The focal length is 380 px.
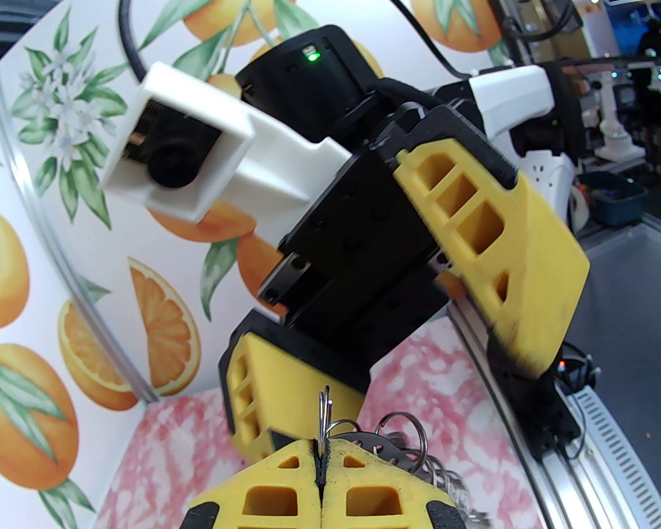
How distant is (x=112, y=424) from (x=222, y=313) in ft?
1.201

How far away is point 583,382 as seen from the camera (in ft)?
1.341

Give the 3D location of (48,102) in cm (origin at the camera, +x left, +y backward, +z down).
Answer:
(57.5, -54.8, -33.6)

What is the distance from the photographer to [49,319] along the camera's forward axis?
60.2cm

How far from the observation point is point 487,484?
0.357 m

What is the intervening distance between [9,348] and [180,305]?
1.250 ft

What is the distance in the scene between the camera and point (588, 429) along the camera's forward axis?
0.348 meters

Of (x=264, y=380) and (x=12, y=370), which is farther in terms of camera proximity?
(x=12, y=370)

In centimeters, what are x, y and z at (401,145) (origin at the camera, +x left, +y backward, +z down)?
(-2.4, -12.3, -4.0)

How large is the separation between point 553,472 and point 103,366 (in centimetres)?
86.2

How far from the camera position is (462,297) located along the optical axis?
2.387ft

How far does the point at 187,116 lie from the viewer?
100 mm

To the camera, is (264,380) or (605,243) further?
(605,243)

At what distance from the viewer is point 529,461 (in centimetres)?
35.8

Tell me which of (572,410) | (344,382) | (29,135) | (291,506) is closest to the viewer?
(291,506)

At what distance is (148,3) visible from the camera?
49.5cm

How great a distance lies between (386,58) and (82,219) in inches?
25.90
